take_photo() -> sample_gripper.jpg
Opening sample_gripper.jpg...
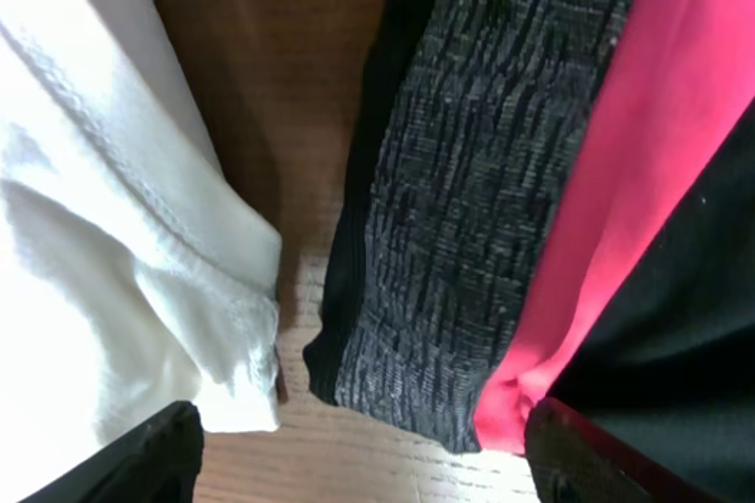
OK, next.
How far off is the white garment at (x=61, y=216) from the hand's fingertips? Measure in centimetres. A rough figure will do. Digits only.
7

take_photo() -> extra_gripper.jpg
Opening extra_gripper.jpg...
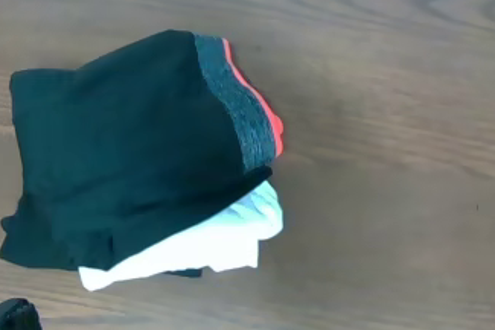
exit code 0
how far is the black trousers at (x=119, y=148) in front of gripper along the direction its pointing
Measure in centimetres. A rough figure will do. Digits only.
32

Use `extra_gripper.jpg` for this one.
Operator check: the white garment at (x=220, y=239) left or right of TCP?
left

